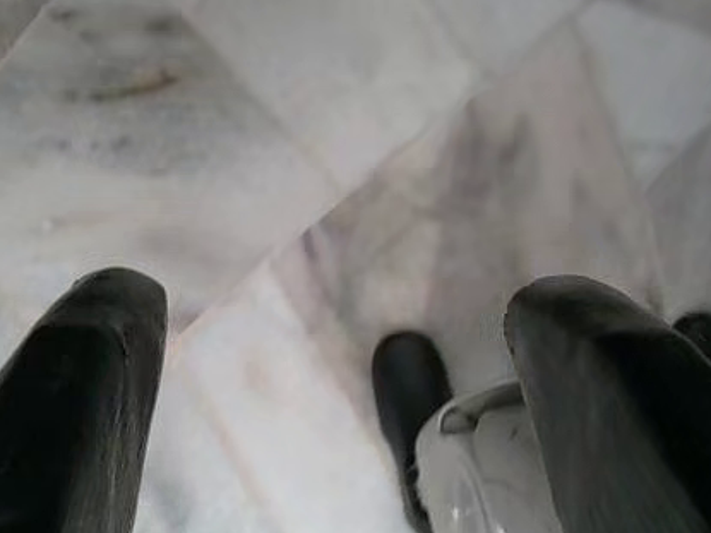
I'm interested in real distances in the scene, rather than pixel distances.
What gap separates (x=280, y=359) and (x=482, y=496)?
15.16 inches

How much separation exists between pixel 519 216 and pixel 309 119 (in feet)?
0.73

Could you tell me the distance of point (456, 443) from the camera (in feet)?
1.12

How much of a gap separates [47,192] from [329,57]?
0.996ft

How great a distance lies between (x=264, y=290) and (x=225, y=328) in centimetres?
5.2

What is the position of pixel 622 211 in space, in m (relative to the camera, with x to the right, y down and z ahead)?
(0.253, -0.052, 0.688)

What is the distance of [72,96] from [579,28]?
1.624 ft

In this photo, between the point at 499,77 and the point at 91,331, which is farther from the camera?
the point at 499,77

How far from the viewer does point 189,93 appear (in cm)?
66.5

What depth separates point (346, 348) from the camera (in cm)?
66.6

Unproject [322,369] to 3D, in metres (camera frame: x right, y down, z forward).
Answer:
(-0.031, 0.097, 0.664)

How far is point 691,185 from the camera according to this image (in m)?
0.69

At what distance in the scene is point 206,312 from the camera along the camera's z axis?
66.0 cm

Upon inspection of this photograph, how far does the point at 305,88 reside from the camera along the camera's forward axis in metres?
0.67

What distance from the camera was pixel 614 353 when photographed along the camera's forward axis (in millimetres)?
76

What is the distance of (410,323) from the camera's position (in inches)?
26.41

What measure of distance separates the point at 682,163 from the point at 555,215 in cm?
13.1

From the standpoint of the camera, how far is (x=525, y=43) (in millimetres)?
686

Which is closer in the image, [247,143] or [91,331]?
[91,331]

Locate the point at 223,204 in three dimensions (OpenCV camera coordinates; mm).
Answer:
(-127, -59, 664)
